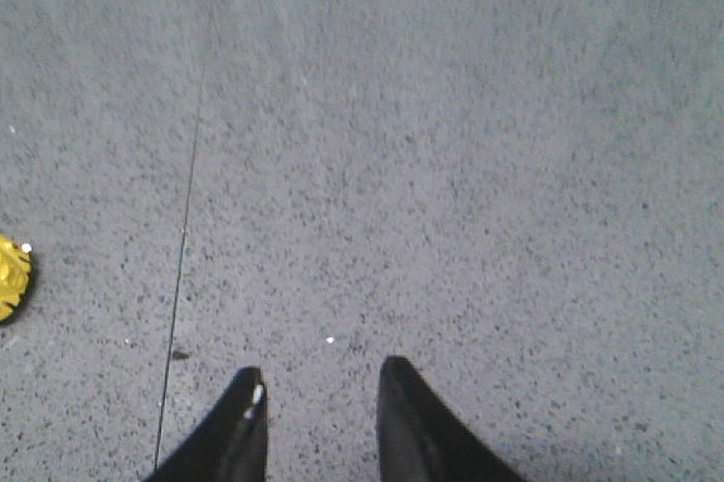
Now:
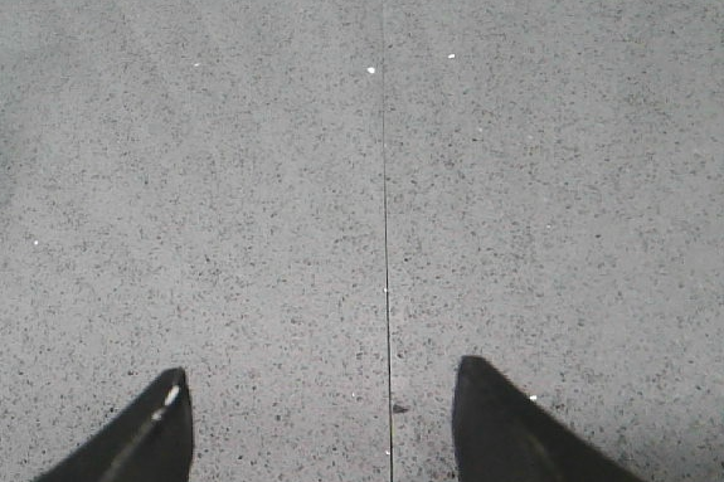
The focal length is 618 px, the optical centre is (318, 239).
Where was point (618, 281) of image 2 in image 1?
[427, 227]
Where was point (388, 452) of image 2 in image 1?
[159, 403]
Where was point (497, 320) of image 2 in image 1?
[302, 262]
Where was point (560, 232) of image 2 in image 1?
[375, 179]
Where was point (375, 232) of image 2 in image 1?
[180, 170]
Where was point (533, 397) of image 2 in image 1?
[330, 340]
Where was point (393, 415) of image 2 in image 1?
[171, 362]
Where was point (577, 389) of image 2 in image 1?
[376, 332]
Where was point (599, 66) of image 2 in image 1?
[426, 33]
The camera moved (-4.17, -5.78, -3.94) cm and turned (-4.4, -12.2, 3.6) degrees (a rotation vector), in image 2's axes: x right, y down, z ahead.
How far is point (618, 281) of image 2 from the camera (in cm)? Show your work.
Same point in image 1: (427, 227)
Lens distortion: small
With the camera's turn undone = (427, 227) rotated by (4.4, 12.2, -3.6) degrees = (569, 165)
Parallax in y = 165 - 281 = -116 px
Pixels from centre = 165 - 239 = -74 px
Depth = (focal length * move down - pixels from centre * move ahead) / parallax = (618 * (-5.78) - (-74) * (-3.94)) / (-116) = (-3572.04 - 291.56) / (-116) = -3863.6 / (-116) = 33.3 cm
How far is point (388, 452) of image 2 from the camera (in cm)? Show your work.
Same point in image 1: (159, 403)
Lens distortion: small
With the camera's turn undone = (159, 403) rotated by (4.4, 12.2, -3.6) degrees = (304, 354)
Parallax in y = 354 - 452 = -98 px
Pixels from centre = 354 - 239 = 115 px
Depth = (focal length * move down - pixels from centre * move ahead) / parallax = (618 * (-5.78) - 115 * (-3.94)) / (-98) = (-3572.04 - (-453.1)) / (-98) = -3118.94 / (-98) = 31.8 cm
